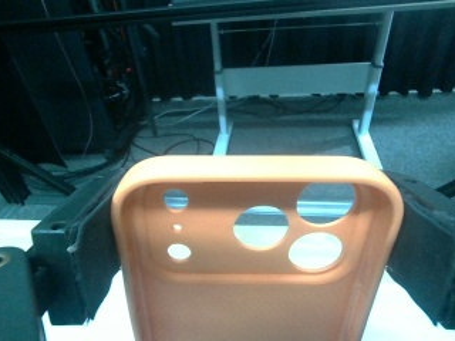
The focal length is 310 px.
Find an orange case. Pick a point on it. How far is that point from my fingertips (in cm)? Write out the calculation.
Where the fingertips would meet: at (241, 187), depth ≈ 11.2 cm
Orange case: at (233, 294), depth ≈ 9.6 cm
Ahead = object depth - fingertip depth = 9.6 - 11.2 = -1.6 cm
Right of the fingertips ≈ -0.4 cm
Down from the fingertips ≈ 3.2 cm
Distance = √(ahead² + right² + down²) = √((-1.6)² + (-0.4)² + 3.2²) = 3.6 cm
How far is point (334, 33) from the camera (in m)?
1.701
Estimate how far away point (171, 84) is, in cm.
214.1
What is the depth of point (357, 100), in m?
1.973
